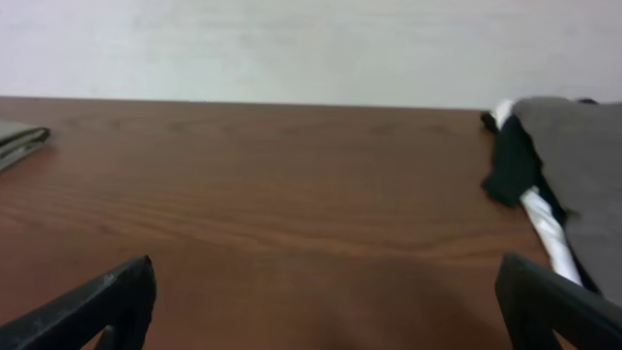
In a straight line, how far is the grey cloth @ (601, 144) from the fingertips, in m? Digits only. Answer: 0.422
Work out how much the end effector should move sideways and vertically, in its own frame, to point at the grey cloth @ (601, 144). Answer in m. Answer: right 0.305; down 0.076
